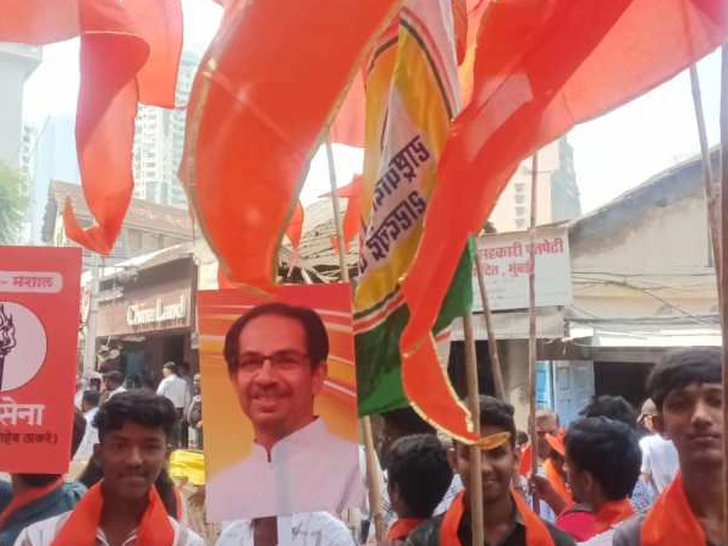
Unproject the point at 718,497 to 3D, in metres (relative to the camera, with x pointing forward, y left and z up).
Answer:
(2.14, -0.85, -0.54)

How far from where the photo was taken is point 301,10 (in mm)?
2416

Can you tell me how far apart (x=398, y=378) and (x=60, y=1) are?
5.36 feet

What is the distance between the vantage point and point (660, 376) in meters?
2.25

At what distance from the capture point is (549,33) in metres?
2.04

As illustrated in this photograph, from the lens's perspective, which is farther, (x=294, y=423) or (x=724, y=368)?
(x=294, y=423)

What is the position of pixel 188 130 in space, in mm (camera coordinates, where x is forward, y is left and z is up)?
(2422, 463, 378)

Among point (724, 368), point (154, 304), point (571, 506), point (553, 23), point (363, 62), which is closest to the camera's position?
point (724, 368)

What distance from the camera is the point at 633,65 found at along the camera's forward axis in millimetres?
2122

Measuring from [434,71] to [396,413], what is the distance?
6.71ft

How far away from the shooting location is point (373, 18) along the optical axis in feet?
7.74

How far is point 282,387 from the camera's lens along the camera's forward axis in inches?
91.7

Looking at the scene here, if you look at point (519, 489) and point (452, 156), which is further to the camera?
point (519, 489)

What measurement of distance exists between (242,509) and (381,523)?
599mm

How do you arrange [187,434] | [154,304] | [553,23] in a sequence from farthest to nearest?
[154,304] > [187,434] > [553,23]

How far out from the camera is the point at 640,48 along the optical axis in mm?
2104

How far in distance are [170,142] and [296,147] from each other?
14.9 m

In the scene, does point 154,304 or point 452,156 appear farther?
point 154,304

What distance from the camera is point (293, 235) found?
4.14 metres

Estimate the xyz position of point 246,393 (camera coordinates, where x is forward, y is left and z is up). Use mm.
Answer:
(2325, 299, -308)

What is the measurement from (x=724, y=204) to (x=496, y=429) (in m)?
1.29

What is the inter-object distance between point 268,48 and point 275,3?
0.40ft

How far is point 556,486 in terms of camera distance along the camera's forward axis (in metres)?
4.76
